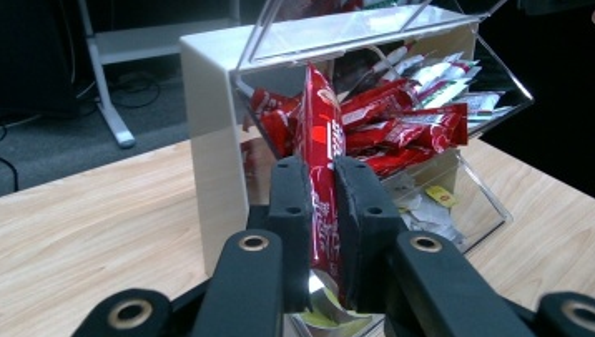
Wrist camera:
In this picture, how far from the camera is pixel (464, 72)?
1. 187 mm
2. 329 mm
2. 329 mm
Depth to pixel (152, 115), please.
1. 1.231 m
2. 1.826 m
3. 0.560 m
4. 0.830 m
2. 1.826 m
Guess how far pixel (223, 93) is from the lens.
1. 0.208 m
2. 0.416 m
1. 0.208 m
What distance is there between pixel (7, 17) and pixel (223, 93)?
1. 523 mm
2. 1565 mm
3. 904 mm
2. 1565 mm
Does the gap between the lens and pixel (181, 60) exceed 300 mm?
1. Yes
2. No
2. No
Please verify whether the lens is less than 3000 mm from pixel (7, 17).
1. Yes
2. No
1. Yes
